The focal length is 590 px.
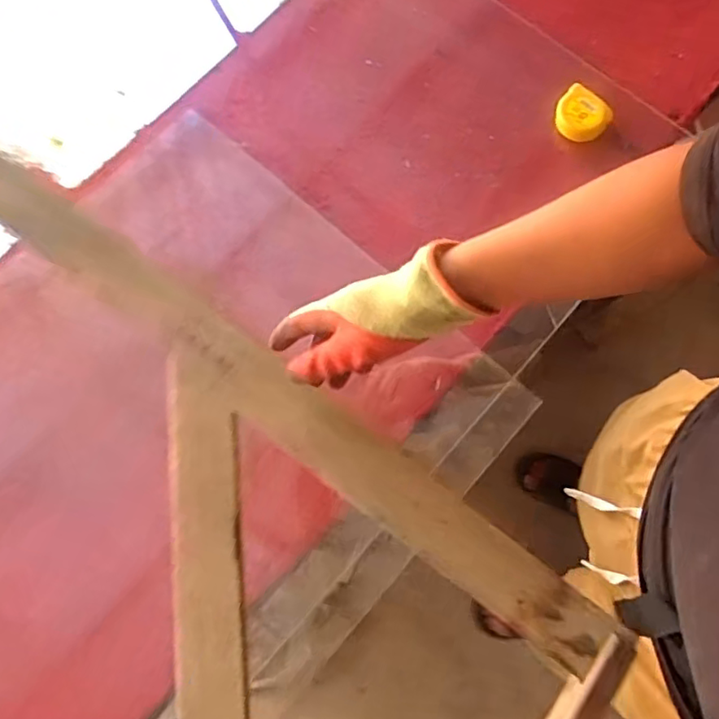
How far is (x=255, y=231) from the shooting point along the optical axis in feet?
2.750

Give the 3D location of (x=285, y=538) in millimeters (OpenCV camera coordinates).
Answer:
(-75, 201, 734)

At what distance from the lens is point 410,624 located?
1438 millimetres

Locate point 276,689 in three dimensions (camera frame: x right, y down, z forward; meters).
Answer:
(-0.165, 0.733, 1.475)

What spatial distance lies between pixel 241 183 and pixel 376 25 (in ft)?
1.095

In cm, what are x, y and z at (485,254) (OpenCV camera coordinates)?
(10.2, -8.5, 45.7)

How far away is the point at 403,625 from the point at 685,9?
1.384 m

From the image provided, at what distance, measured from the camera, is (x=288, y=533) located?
734 millimetres

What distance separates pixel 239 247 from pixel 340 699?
1.141 metres

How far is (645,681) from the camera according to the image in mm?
607

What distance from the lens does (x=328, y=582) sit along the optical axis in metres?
1.442

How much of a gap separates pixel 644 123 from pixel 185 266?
0.663 m

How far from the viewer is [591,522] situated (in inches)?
29.29

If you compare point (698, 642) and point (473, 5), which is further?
point (473, 5)

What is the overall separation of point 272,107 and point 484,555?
0.681 meters

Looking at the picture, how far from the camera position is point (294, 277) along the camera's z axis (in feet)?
2.688

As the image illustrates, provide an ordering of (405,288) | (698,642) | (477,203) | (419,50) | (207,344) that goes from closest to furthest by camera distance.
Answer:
(698,642) → (405,288) → (207,344) → (477,203) → (419,50)

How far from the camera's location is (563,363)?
4.962 feet

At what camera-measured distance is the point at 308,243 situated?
0.818 metres

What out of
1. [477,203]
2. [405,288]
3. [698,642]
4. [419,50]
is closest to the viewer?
[698,642]

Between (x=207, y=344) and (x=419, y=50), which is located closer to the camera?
(x=207, y=344)

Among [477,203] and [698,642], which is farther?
[477,203]

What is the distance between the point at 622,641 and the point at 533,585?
90 millimetres
